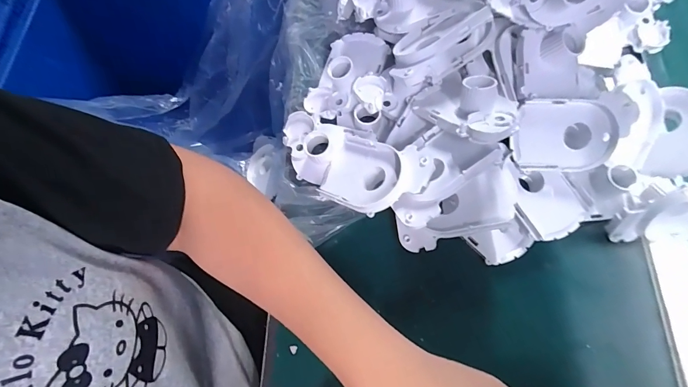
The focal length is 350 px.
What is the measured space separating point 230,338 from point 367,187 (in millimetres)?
248

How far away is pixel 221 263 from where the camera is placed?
0.857 ft

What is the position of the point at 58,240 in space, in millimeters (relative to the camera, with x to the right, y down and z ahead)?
(-161, 26, 195)

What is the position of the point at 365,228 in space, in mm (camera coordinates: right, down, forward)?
(20, 32, 324)

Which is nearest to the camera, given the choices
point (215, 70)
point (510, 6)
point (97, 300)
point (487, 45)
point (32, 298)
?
point (32, 298)

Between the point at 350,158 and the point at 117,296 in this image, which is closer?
the point at 117,296

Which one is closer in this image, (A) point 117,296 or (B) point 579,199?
(A) point 117,296

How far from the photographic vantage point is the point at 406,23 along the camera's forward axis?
12.90 inches

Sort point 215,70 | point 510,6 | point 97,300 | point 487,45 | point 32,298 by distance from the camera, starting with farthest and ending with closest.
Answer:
point 215,70, point 487,45, point 510,6, point 97,300, point 32,298

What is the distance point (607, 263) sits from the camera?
1.079 ft

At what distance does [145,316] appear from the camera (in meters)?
0.236

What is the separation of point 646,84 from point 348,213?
307mm

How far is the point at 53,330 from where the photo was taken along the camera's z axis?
18.2cm

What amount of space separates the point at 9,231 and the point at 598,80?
18.75 inches

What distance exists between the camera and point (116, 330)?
0.211m

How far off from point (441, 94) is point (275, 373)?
0.292 m

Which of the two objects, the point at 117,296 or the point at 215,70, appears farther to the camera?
the point at 215,70

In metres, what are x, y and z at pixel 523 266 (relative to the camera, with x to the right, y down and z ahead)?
(0.166, 0.068, 0.323)

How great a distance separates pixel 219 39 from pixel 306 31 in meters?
0.377

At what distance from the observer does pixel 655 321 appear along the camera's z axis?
0.307 m

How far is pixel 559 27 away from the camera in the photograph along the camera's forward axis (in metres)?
0.305

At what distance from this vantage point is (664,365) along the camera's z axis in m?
0.288

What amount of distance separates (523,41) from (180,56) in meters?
0.801
